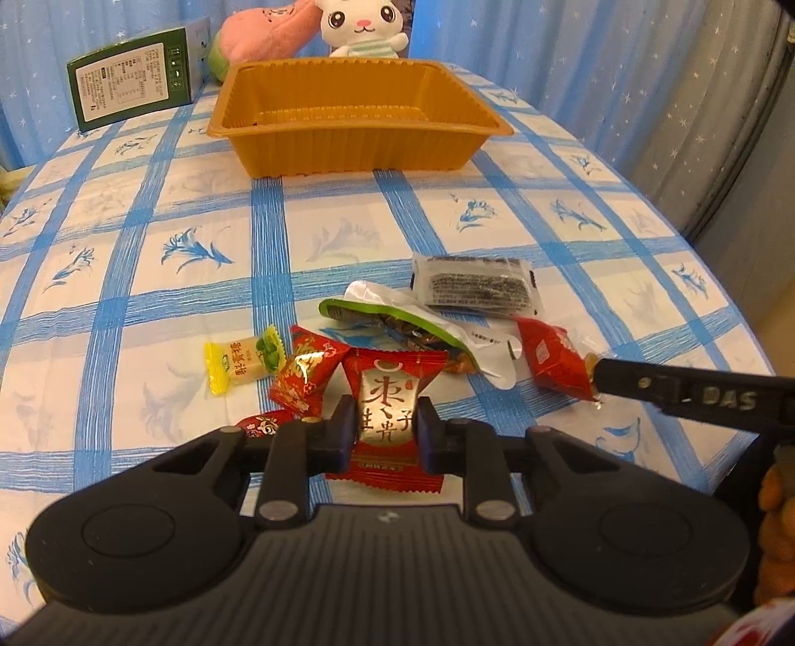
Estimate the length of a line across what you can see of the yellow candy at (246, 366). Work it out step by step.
Physical span: about 2.4 cm
Endpoints: (239, 339), (251, 382)
Span in the image = sqrt((251 - 239)^2 + (382 - 339)^2) = 45 px
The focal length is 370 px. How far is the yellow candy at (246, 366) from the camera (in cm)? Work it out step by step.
Depth = focal length * physical span / span in the image = 370 * 2.4 / 45 = 19.7 cm
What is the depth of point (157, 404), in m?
0.174
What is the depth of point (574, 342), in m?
0.235
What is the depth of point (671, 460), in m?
0.179
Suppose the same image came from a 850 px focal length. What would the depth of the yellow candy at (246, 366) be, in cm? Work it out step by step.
Depth = focal length * physical span / span in the image = 850 * 2.4 / 45 = 45.3 cm
